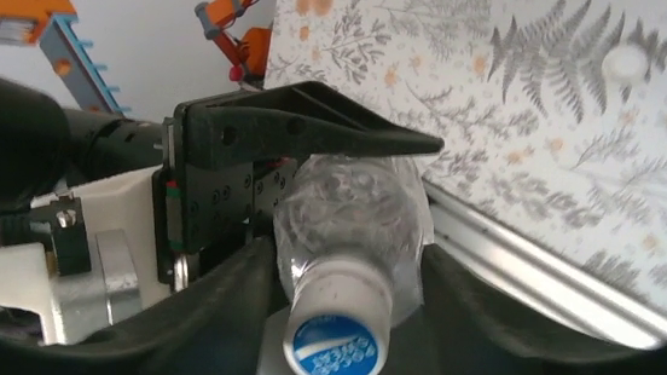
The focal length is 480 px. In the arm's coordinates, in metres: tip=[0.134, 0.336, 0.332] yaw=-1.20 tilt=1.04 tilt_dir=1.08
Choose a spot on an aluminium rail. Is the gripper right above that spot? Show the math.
Aluminium rail: at (541, 276)
Going straight down, the gripper lands at: (353, 248)
Offset right in the picture ≈ -0.086 m (measured in the arm's xy plane; from this camera angle, the point appears right of the landing spot)
Offset up in the picture ≈ -0.104 m
Picture right, in the arm's axes = (cos(yaw), sin(yaw)) = (cos(-1.20), sin(-1.20)) = (0.362, -0.932)
Picture up, in the arm's axes = (-sin(yaw), cos(yaw)) = (0.932, 0.362)
Move = offset right × picture right + offset up × picture up = -0.086 × (0.362, -0.932) + (-0.104) × (0.932, 0.362) = (-0.128, 0.043) m
Target = tip + move = (0.134, 0.336) + (-0.128, 0.043) = (0.006, 0.379) m
Length of the move = √((-0.128)² + 0.043²) = 0.135 m
Lined up (within 0.02 m)? 0.135 ≥ 0.02, so no
